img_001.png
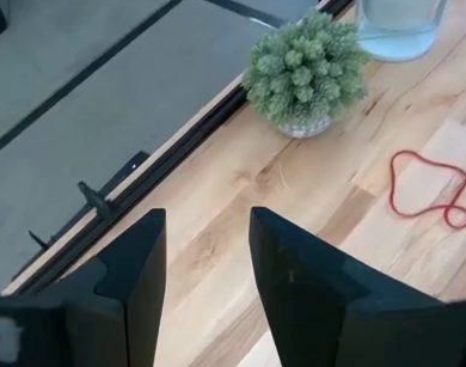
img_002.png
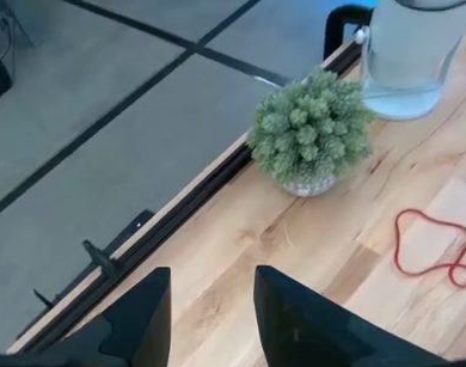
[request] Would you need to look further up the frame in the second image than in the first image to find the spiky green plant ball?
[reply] No.
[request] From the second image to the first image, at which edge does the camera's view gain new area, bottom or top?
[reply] Bottom.
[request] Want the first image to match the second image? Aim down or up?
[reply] Up.
